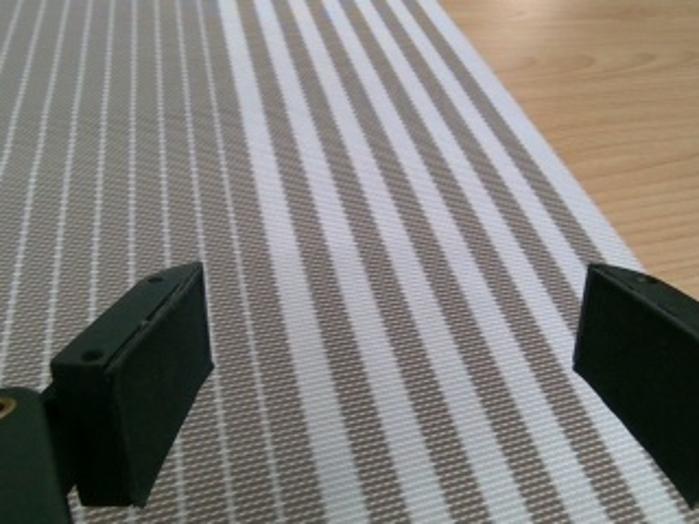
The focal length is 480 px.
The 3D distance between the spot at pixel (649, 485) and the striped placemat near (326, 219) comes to 14 cm.
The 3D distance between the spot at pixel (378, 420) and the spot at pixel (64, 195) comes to 15 cm.
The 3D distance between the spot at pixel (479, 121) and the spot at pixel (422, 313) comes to 13 cm.
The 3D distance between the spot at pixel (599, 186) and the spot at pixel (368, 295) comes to 13 cm.
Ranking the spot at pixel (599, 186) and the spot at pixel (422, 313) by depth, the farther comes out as the spot at pixel (599, 186).
